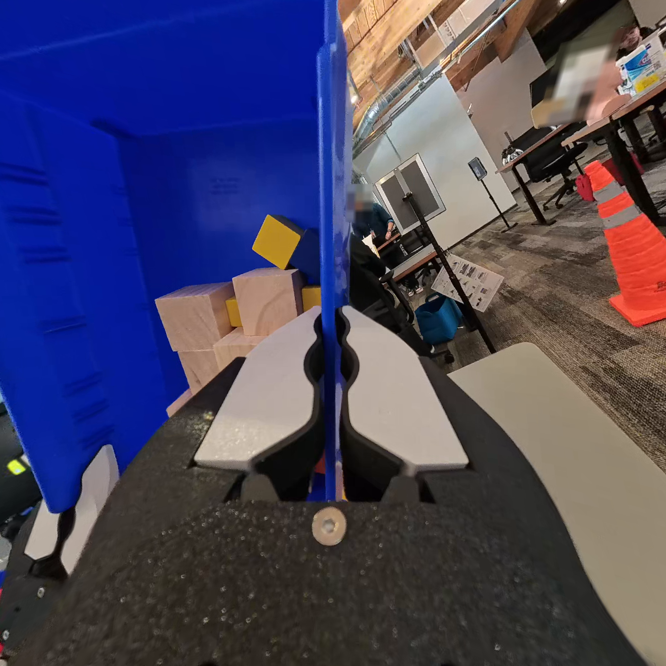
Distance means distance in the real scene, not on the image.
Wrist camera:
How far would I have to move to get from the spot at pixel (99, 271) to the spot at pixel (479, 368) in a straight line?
0.482 meters

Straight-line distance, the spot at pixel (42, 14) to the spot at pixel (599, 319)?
1.947 meters

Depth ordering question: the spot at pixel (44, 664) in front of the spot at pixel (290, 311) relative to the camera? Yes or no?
Yes

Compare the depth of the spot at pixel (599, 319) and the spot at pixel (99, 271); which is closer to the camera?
The spot at pixel (99, 271)

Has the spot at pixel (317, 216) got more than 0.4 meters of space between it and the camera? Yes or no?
No

